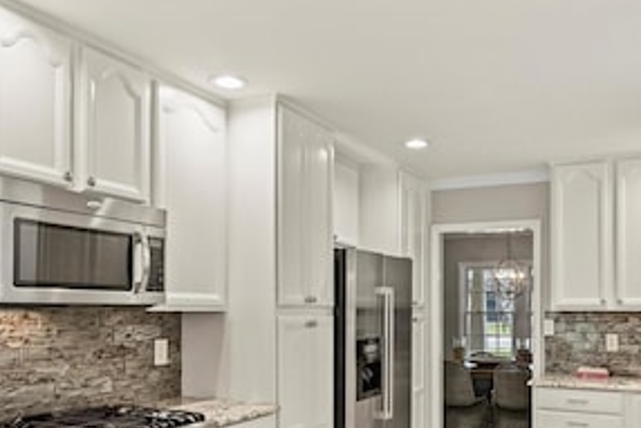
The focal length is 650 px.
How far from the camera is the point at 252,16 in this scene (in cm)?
251

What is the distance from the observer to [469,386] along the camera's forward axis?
6021mm

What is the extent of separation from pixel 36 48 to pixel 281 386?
175 centimetres

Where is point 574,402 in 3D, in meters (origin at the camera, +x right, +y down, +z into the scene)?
(1.65, 1.22, 3.90)

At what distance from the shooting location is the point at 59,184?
2.53 m

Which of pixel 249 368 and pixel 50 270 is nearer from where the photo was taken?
pixel 50 270

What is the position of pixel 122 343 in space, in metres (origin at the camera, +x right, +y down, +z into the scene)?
(-0.90, 0.62, 3.06)

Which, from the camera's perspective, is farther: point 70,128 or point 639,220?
point 639,220

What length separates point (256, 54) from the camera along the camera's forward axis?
2860 millimetres

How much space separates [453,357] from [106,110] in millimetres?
5400

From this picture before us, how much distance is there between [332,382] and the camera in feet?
12.1

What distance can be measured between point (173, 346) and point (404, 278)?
5.91 feet

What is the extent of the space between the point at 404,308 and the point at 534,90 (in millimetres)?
1898

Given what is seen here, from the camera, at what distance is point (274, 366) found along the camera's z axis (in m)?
3.13

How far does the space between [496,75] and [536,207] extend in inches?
85.8

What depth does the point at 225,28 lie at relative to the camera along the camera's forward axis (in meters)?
2.62

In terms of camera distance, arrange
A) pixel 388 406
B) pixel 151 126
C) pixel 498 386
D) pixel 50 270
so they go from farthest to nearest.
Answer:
pixel 498 386, pixel 388 406, pixel 151 126, pixel 50 270

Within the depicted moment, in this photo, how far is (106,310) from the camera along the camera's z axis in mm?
2991

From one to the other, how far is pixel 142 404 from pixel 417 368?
2.42 m

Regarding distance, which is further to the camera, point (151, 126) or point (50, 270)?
point (151, 126)

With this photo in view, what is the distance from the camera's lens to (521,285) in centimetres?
729

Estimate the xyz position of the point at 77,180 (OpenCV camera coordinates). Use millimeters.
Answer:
(-897, -104, 2596)

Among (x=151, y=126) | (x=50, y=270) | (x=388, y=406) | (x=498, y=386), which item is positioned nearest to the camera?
(x=50, y=270)
